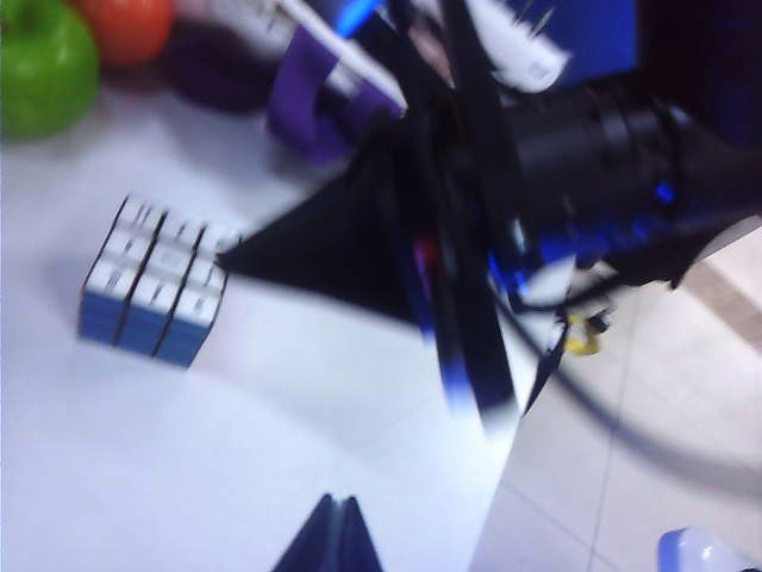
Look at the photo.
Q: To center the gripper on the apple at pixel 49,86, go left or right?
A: Left, as far as I can tell.
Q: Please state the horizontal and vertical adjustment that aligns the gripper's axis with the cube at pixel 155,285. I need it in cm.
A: The alignment correction needed for the cube at pixel 155,285 in the end effector's frame is 10.0cm to the left and 4.1cm down.
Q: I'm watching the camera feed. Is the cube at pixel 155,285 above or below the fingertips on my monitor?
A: The cube at pixel 155,285 appears above the fingertips in the image.
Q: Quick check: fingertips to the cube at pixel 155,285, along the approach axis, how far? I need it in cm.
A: The cube at pixel 155,285: 15.3cm.
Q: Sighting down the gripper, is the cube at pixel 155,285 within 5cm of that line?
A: No.
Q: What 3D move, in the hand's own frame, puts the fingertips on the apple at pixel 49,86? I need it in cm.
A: The gripper should go 16.8cm to the left, 3.5cm up and 22.7cm forward.
